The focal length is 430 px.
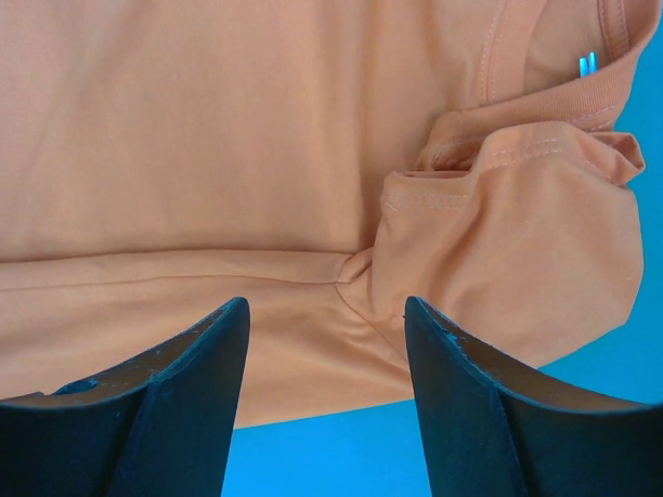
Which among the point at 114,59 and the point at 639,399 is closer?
the point at 114,59

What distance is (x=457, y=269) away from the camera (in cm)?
21.3

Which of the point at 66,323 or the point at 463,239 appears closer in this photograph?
the point at 463,239

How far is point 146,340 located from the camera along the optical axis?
242 millimetres

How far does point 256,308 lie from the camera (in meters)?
0.240

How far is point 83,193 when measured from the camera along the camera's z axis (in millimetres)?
234

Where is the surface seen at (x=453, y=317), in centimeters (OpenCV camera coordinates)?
(6.5, 3.7, 22.5)

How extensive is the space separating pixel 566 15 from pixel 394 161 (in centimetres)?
11.9

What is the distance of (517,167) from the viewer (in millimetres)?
201

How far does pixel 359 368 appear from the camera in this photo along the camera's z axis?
9.62 inches

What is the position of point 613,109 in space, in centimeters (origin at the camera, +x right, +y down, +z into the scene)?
(14.0, -6.9, 20.7)

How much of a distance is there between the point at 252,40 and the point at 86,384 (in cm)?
20.0

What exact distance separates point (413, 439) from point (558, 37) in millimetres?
240

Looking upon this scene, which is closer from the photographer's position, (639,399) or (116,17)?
(116,17)

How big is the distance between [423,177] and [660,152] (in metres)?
0.143

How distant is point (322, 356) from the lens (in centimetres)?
24.3

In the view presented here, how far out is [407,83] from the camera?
0.743ft

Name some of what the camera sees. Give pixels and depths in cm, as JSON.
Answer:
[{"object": "sleeve", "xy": [520, 256], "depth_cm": 20.9}, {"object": "orange t-shirt", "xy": [208, 147], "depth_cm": 23.0}]
